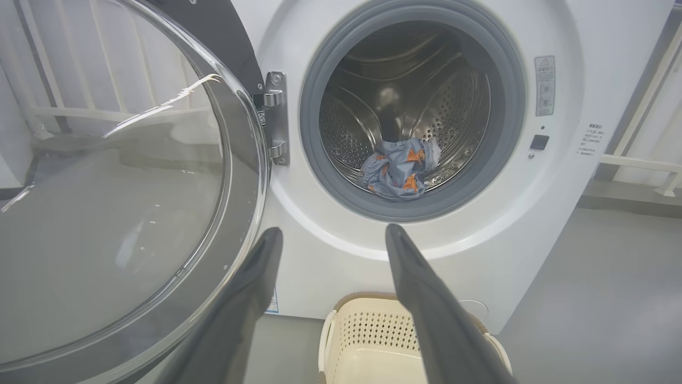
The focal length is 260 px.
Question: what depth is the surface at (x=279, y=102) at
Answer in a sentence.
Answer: Its depth is about 14.8 inches.

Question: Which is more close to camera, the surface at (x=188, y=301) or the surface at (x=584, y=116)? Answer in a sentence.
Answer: The surface at (x=188, y=301) is closest.

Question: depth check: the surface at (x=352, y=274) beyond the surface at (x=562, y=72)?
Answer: yep

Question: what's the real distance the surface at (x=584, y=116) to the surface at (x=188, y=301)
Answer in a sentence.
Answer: The distance is about 22.3 inches.

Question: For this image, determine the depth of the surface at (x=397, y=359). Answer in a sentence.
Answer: I'd say 21.9 inches.

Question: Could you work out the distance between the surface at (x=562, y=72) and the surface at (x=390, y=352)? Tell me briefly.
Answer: Straight line: 23.3 inches.

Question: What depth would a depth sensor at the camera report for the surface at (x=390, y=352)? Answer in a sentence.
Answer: The surface at (x=390, y=352) sits about 22.3 inches away.

